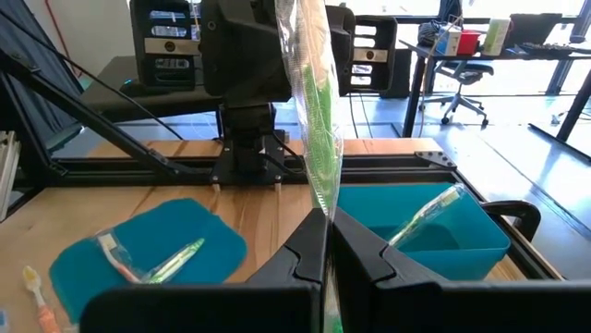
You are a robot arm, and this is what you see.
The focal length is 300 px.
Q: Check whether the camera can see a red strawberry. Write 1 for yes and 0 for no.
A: 0
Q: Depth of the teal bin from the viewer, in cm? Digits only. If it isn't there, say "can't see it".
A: 43
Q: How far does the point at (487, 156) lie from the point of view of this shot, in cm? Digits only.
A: 245
